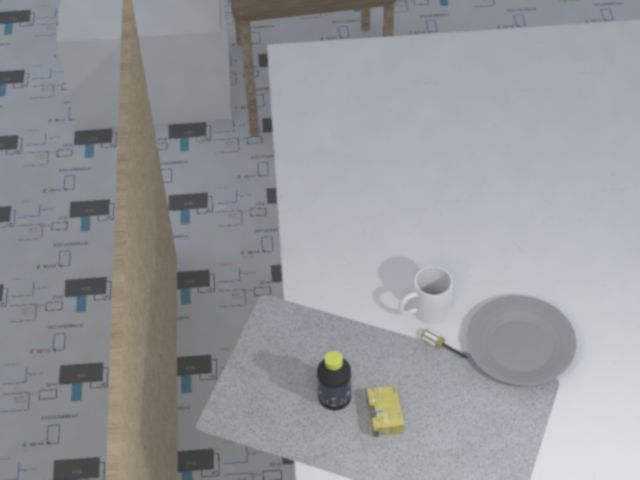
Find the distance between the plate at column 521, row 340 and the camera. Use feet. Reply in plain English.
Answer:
Roughly 8.0 feet from the viewpoint.
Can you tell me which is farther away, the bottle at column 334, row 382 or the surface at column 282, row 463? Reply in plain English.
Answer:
My answer is the surface at column 282, row 463.
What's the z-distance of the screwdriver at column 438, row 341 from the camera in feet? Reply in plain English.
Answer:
That's 8.0 feet.
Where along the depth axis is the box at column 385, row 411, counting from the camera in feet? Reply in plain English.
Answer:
Maybe 7.6 feet.
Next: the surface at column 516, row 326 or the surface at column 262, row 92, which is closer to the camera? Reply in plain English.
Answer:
The surface at column 516, row 326 is the nearer one.
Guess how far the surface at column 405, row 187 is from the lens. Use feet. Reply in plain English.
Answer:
About 8.8 feet from the camera.
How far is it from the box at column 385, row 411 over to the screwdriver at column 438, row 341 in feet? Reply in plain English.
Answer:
0.6 feet
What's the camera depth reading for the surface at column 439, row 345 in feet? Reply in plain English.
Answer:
Around 8.0 feet.
